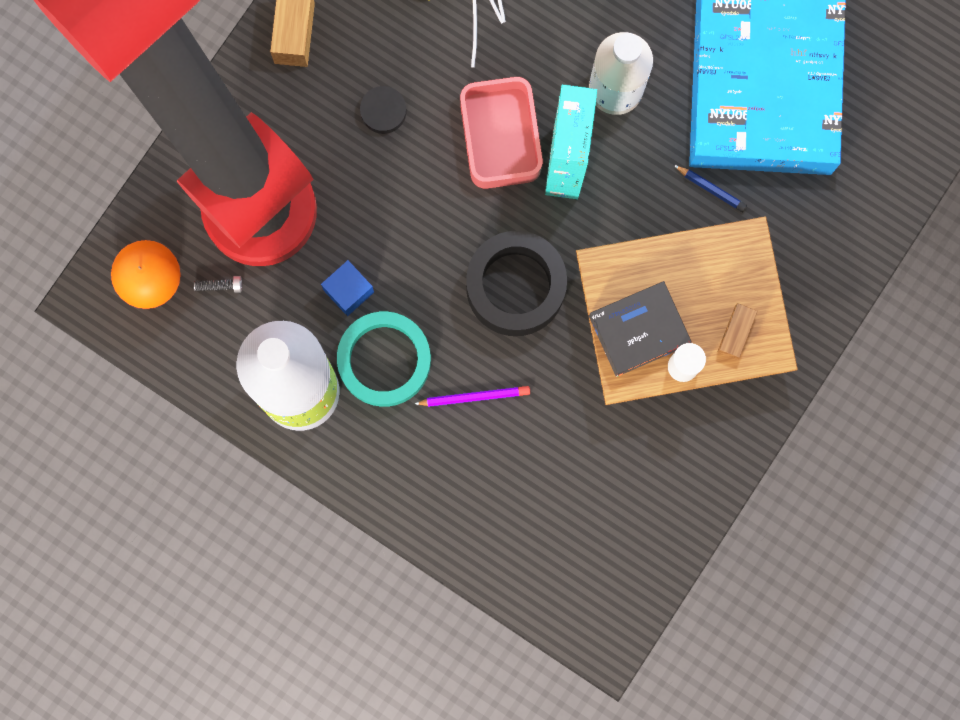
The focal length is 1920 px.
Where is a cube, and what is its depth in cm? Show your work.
Location: (347, 288)
Edge pixels: (334, 273), (361, 303)
Apparent size = sqrt((361 - 334)^2 + (303 - 273)^2) = 40 px
Physical size ≈ 4.5 cm
Distance from the camera = focal length * physical size / apparent size = 1920 * 4.5 / 40 = 216.0 cm
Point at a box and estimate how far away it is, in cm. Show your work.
Location: (571, 141)
Edge pixels: (552, 139), (589, 144)
Apparent size = sqrt((589 - 552)^2 + (144 - 139)^2) = 37 px
Physical size ≈ 3.9 cm
Distance from the camera = focal length * physical size / apparent size = 1920 * 3.9 / 37 = 202.4 cm
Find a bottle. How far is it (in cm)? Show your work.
Location: (288, 375)
Edge pixels: (258, 404), (320, 345)
Apparent size = sqrt((320 - 258)^2 + (404 - 345)^2) = 86 px
Physical size ≈ 8.5 cm
Distance from the camera = focal length * physical size / apparent size = 1920 * 8.5 / 86 = 189.8 cm
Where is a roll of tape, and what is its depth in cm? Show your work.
Location: (361, 330)
Edge pixels: (384, 312), (384, 406)
Apparent size = 406 - 312 = 94 px
Physical size ≈ 10.5 cm
Distance from the camera = focal length * physical size / apparent size = 1920 * 10.5 / 94 = 214.5 cm
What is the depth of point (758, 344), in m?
2.100
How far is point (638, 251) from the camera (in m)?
2.113
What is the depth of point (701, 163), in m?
2.169
